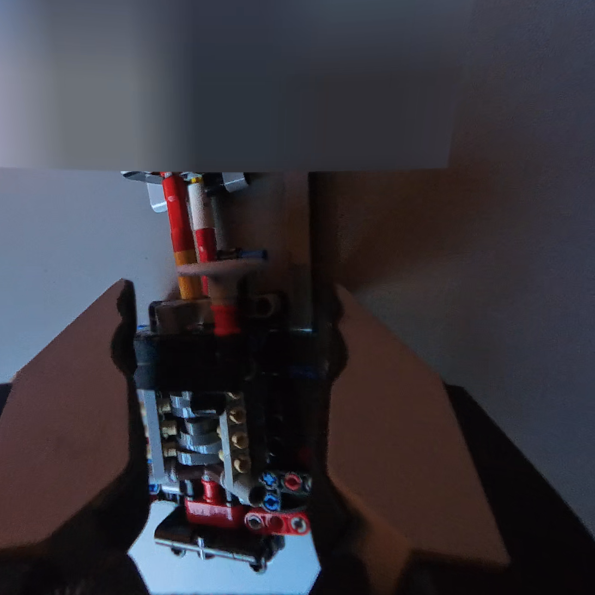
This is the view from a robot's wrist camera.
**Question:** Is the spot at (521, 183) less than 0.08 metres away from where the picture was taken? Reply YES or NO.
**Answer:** NO.

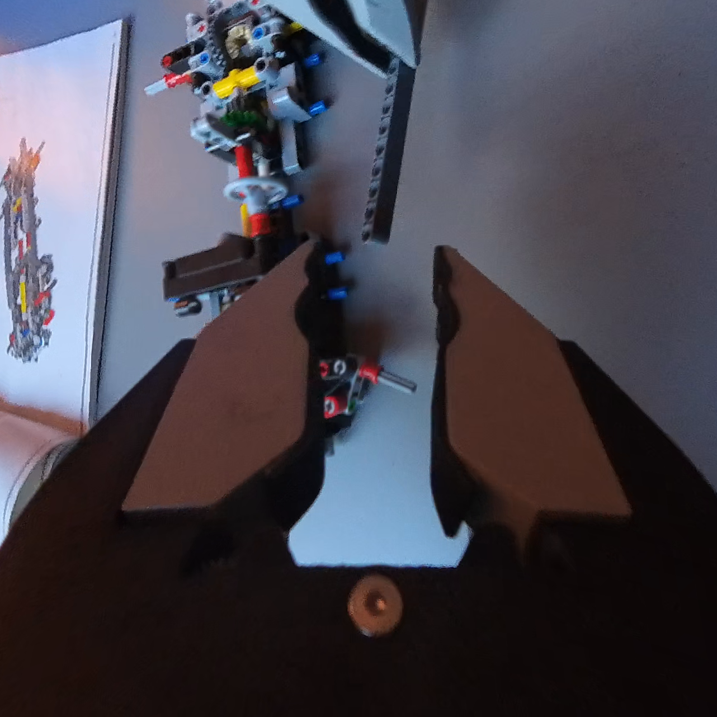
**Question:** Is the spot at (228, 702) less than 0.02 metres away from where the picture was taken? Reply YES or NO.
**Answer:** NO.

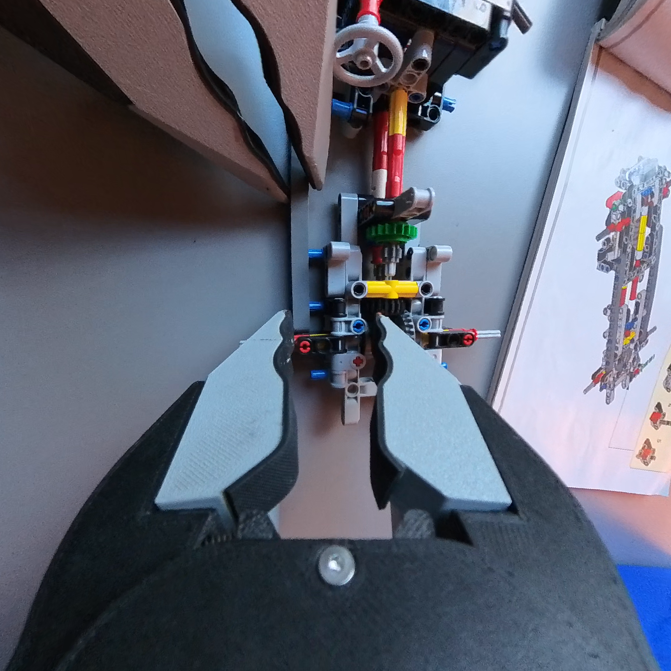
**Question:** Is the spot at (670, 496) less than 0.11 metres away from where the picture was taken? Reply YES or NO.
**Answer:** NO.

